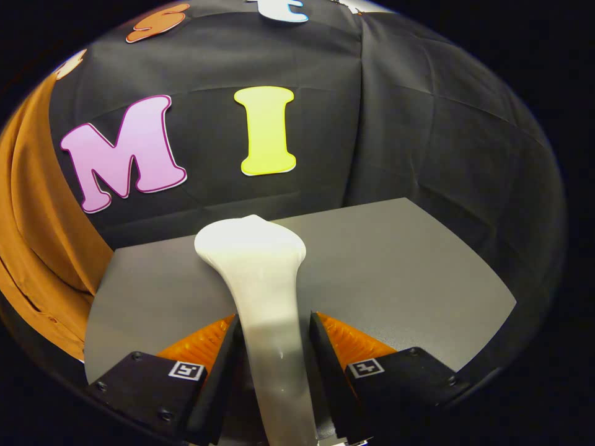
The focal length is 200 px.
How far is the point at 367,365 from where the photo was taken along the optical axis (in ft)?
0.204

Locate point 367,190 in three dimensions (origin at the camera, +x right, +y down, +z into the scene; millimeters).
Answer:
(296, -158, 815)

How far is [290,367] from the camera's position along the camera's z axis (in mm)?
101

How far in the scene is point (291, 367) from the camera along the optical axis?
0.100 meters

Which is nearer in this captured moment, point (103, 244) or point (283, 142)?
point (103, 244)

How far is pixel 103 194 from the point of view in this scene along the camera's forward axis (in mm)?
376

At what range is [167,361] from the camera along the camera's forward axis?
54mm

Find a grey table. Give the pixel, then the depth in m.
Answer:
[401,261], 0.206 m

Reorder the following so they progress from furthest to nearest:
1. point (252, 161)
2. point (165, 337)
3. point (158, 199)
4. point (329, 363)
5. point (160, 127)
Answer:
point (252, 161)
point (158, 199)
point (160, 127)
point (165, 337)
point (329, 363)

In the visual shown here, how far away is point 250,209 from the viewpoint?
2.286 feet

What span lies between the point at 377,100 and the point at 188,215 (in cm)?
82.1

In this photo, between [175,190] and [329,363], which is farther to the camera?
[175,190]

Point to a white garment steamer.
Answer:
(258, 272)

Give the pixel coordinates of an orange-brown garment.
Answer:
(32, 229)

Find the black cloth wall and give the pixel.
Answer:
[432, 123]

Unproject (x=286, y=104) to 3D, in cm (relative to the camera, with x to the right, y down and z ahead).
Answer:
(-2.4, -42.6, 53.3)

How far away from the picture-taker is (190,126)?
44.3cm

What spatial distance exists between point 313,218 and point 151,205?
0.505 meters

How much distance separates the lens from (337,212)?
285 millimetres

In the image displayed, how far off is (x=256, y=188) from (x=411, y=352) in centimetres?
66.1

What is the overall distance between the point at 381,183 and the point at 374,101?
0.381 metres
